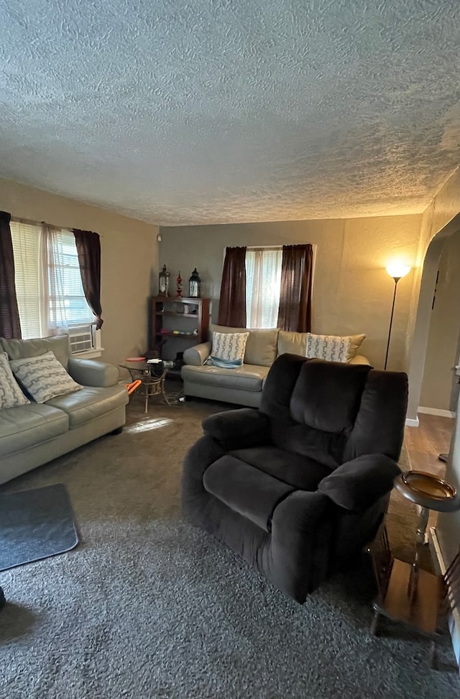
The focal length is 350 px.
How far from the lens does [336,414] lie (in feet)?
6.95

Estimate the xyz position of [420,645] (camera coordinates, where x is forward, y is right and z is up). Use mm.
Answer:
(1444, 793, -1232)

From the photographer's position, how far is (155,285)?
546cm

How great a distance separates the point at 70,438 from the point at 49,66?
2.42m

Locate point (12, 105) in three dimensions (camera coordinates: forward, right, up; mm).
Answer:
(1835, -1148, 1292)

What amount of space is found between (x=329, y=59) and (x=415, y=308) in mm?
2876

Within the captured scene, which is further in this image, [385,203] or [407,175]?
[385,203]

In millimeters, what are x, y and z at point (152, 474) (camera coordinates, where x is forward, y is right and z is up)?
(2688, -597, -964)

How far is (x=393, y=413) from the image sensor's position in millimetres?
1934

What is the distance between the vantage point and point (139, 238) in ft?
16.4

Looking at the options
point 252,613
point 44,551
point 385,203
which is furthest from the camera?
point 385,203

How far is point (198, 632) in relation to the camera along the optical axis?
57.3 inches

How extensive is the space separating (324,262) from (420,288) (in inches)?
53.4

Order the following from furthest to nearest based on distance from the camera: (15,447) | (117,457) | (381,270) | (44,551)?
(381,270)
(117,457)
(15,447)
(44,551)

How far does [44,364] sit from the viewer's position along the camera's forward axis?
305 centimetres

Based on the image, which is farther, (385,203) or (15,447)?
(385,203)

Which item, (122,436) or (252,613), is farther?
(122,436)

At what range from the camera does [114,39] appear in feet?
4.27

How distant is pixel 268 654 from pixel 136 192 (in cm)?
362

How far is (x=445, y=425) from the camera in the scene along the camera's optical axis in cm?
398

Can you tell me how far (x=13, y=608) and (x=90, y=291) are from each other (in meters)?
3.27

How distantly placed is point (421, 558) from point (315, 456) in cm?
76

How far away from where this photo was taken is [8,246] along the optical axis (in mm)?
3215
